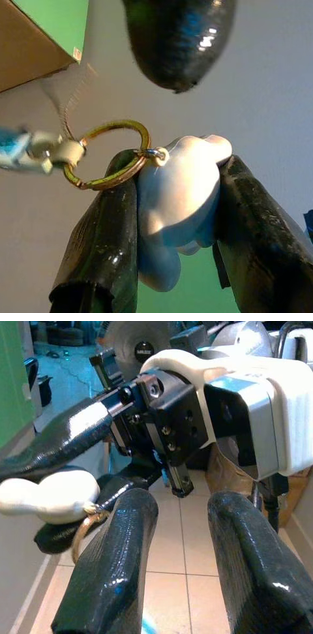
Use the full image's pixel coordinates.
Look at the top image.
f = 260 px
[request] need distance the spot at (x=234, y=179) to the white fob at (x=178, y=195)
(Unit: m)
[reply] Approximately 0.017 m
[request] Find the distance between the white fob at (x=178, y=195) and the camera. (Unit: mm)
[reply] Approximately 72 mm
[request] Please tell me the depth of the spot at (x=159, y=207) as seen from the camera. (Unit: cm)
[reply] Approximately 7.2 cm
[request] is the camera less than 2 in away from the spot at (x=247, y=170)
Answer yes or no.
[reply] No
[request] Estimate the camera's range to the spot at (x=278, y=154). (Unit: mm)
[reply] Approximately 407 mm
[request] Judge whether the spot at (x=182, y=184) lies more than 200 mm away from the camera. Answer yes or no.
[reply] No
